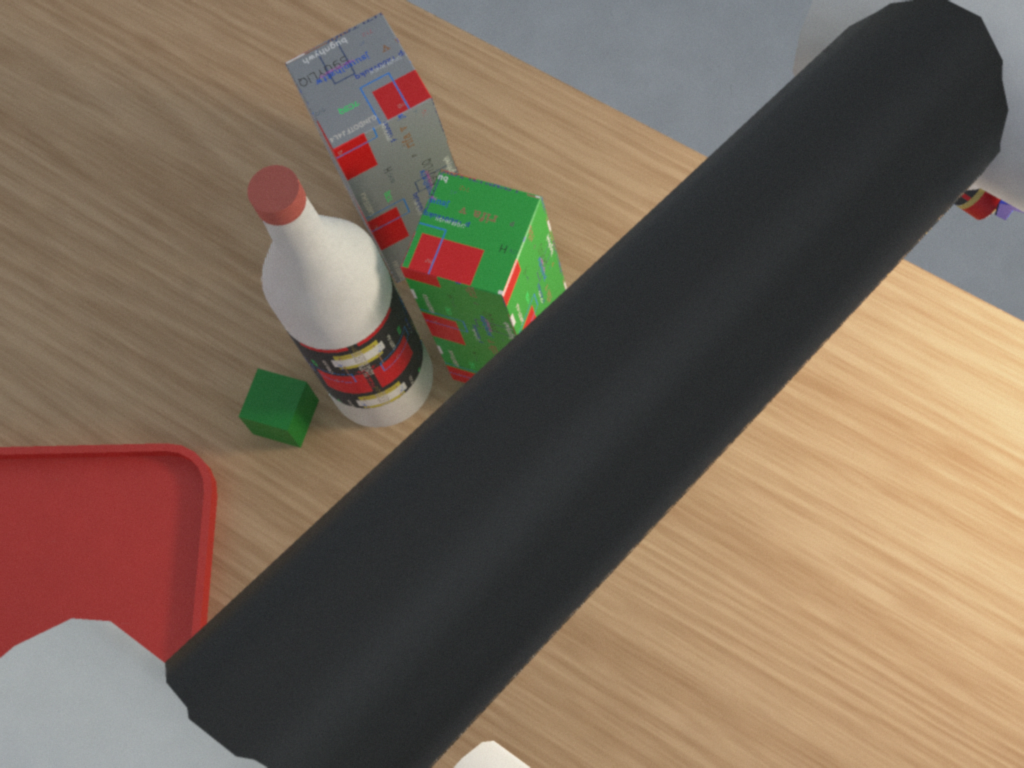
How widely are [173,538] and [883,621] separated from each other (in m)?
0.493

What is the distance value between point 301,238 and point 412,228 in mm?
222

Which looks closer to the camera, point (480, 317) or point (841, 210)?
point (841, 210)

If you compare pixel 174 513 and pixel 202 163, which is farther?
pixel 202 163

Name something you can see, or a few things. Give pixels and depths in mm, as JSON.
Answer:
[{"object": "block", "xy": [279, 407], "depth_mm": 1259}, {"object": "box", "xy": [376, 129], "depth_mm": 1134}]

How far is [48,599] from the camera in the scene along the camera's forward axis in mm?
1270

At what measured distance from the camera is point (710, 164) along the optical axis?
0.629 metres

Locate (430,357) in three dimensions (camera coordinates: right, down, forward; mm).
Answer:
(-59, -19, 1298)

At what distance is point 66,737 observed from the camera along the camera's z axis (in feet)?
1.509

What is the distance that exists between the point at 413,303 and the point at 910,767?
0.475m

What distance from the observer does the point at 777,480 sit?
1.231 metres

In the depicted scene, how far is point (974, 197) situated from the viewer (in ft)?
2.999

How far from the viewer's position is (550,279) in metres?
1.193

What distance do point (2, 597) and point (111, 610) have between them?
0.269 feet

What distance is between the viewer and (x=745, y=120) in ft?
6.593

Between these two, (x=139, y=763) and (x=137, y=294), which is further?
(x=137, y=294)

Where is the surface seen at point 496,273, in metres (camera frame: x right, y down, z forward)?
(-0.009, -0.067, 1.098)

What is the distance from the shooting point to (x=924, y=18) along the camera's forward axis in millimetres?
662
